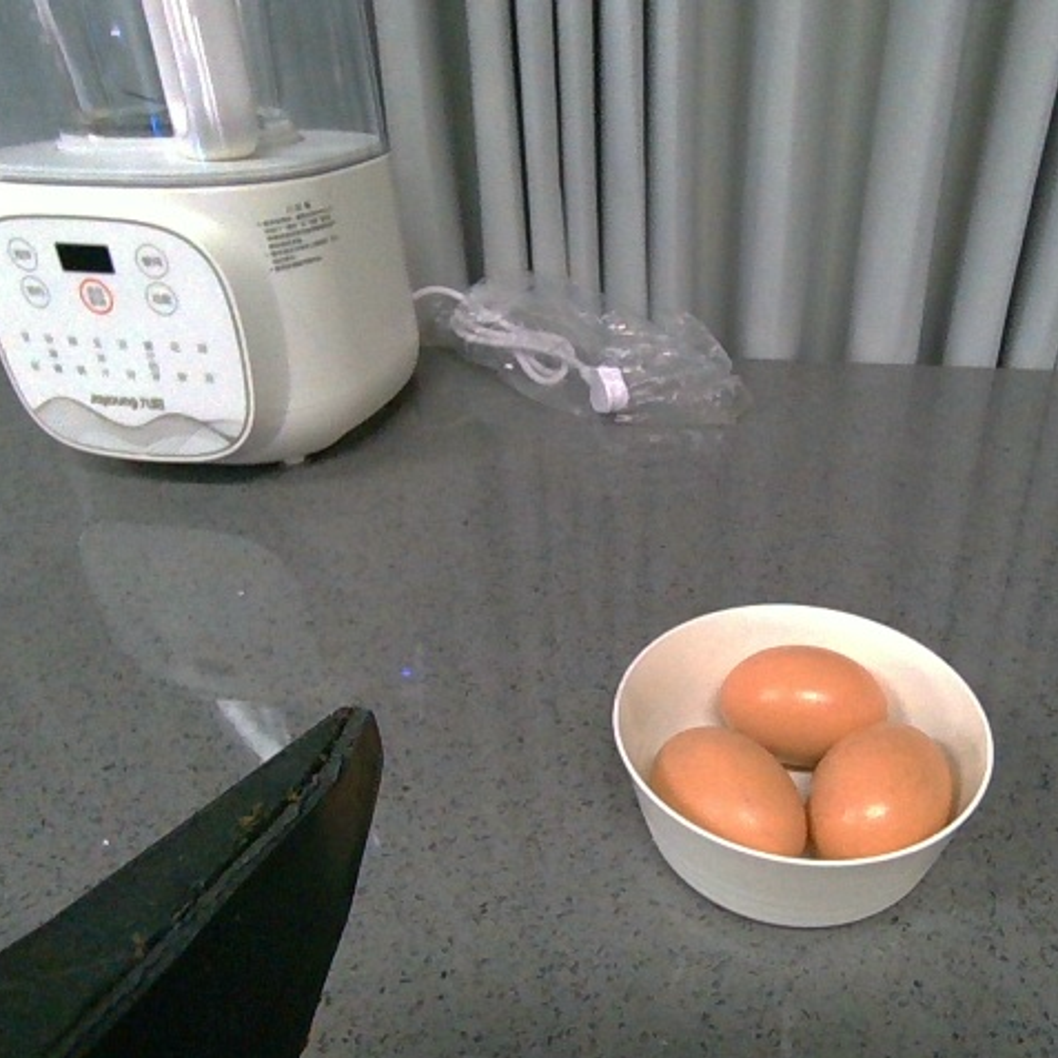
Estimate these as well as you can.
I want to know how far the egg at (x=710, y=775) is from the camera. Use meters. 0.266 m
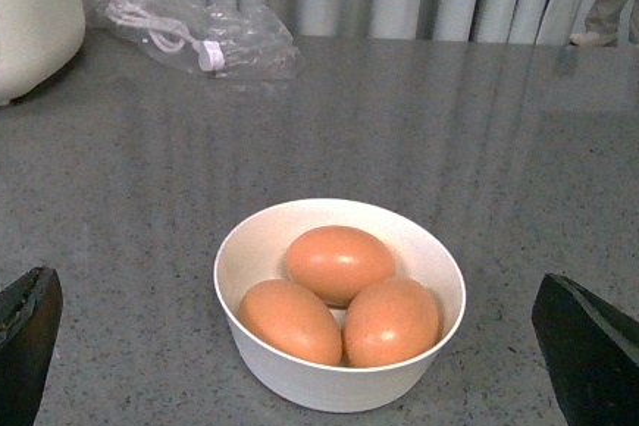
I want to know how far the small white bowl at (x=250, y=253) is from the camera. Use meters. 0.309 m
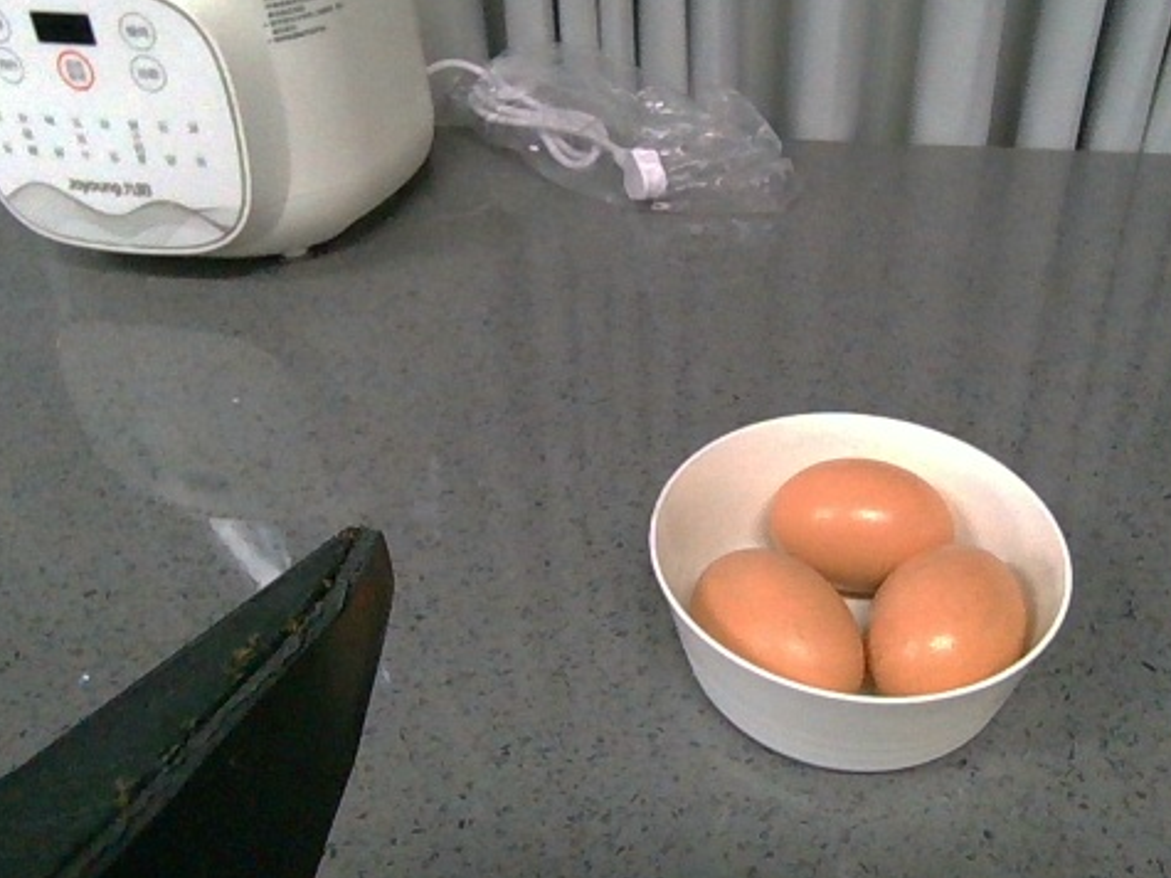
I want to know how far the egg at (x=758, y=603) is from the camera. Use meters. 0.266 m
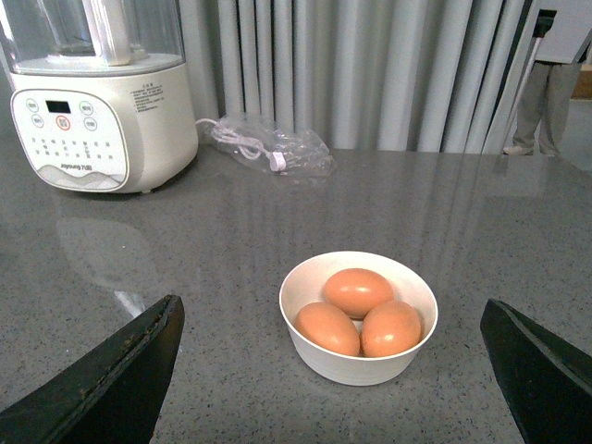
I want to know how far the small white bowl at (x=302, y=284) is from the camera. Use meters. 0.310 m
